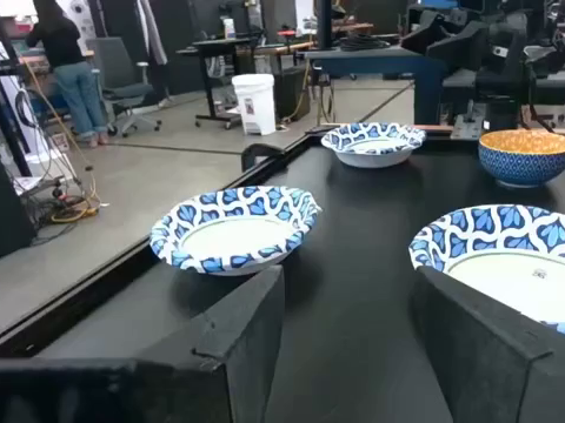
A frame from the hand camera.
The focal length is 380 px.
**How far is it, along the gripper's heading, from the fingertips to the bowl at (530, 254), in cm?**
22.9

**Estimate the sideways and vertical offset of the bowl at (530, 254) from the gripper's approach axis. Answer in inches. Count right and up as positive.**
(7.6, -4.0)

